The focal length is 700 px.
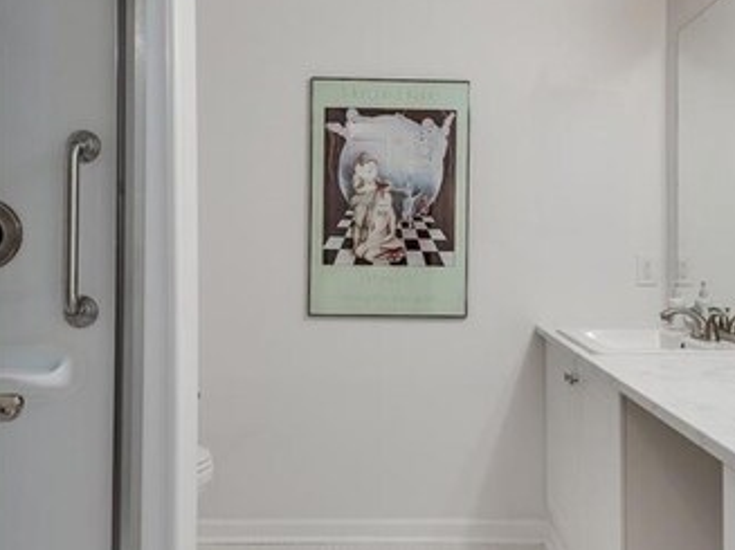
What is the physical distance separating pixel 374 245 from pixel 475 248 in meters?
0.40

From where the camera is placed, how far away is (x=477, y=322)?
110 inches

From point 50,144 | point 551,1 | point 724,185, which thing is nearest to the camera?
point 50,144

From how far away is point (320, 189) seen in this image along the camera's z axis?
2784 mm

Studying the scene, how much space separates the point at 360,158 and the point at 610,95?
1035 mm

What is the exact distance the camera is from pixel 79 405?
1.86 meters

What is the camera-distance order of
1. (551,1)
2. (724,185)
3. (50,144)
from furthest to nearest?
(551,1) > (724,185) > (50,144)

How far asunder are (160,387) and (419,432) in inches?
50.3

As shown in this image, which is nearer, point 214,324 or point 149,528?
point 149,528

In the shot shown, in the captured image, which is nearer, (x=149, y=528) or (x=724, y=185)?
(x=149, y=528)

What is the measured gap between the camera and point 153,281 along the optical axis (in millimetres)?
1825

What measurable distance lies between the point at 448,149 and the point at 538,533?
1.56m

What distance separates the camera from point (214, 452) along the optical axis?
9.48ft

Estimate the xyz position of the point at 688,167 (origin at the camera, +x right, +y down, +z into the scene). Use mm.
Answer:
(1213, -407, 2522)

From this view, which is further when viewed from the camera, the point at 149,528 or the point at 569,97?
the point at 569,97

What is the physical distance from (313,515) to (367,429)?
1.30 feet

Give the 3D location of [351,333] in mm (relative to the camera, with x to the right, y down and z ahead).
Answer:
(-53, 228, 2830)

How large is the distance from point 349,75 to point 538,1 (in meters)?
0.82

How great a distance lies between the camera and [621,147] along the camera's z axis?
8.91 feet

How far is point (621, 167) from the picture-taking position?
2719mm

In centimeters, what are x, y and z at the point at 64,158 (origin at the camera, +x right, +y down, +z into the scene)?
(-76, -30, 183)

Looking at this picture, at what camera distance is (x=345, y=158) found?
9.07 feet

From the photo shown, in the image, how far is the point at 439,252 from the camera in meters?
2.77
